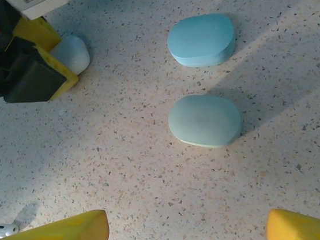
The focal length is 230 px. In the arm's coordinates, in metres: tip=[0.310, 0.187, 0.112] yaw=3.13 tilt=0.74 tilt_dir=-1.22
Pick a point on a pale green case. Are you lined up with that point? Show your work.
Pale green case: pixel (205, 119)
Where the gripper would land if lowered vertically: (223, 205)
Offset right in the picture: about -0.007 m
Offset up in the picture: about 0.066 m
Picture right, in the arm's axes = (cos(yaw), sin(yaw)) = (cos(3.13), sin(3.13)) = (-1.000, 0.012)
Picture up, in the arm's axes = (-sin(yaw), cos(yaw)) = (-0.012, -1.000)
Move = offset right * picture right + offset up * picture up = -0.007 * (-1.000, 0.012) + 0.066 * (-0.012, -1.000) = (0.006, -0.066) m
New position = tip + move = (0.310, 0.187) + (0.006, -0.066) = (0.316, 0.121) m
Distance to move = sqrt(0.006^2 + (-0.066)^2) = 0.066 m
Lined up (within 0.02 m)? 0.066 >= 0.02, so no
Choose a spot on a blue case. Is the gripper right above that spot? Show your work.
Blue case: pixel (201, 39)
Where the gripper would land if lowered vertically: (223, 205)
Offset right in the picture: about -0.009 m
Offset up in the picture: about 0.137 m
Picture right, in the arm's axes = (cos(yaw), sin(yaw)) = (cos(3.13), sin(3.13)) = (-1.000, 0.012)
Picture up, in the arm's axes = (-sin(yaw), cos(yaw)) = (-0.012, -1.000)
Move = offset right * picture right + offset up * picture up = -0.009 * (-1.000, 0.012) + 0.137 * (-0.012, -1.000) = (0.007, -0.137) m
New position = tip + move = (0.310, 0.187) + (0.007, -0.137) = (0.317, 0.050) m
Distance to move = sqrt(0.007^2 + (-0.137)^2) = 0.137 m
Lined up (within 0.02 m)? 0.137 >= 0.02, so no
